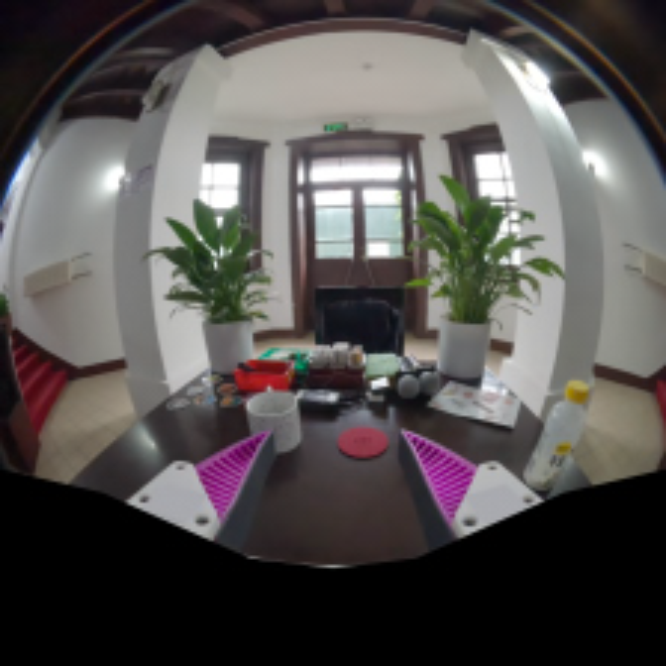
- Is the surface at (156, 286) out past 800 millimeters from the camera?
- Yes.
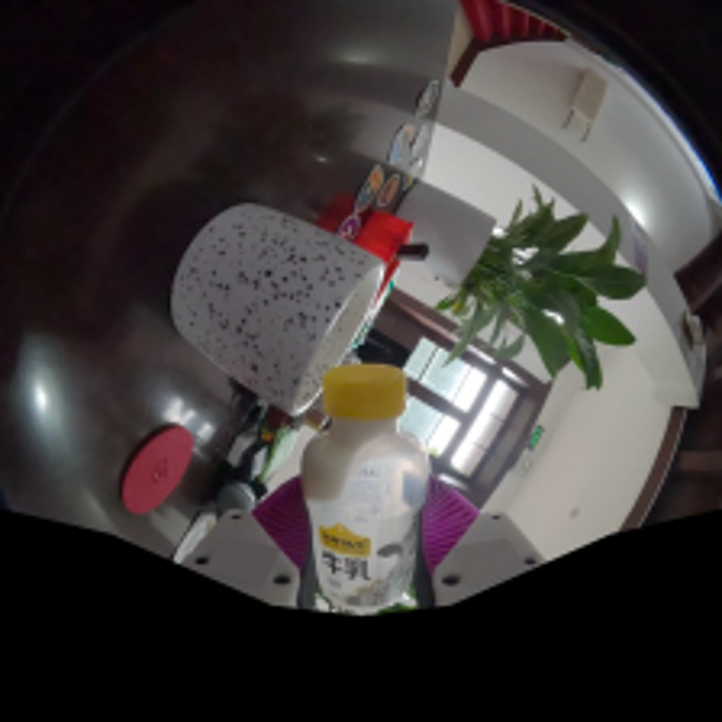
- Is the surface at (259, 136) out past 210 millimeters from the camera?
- No.
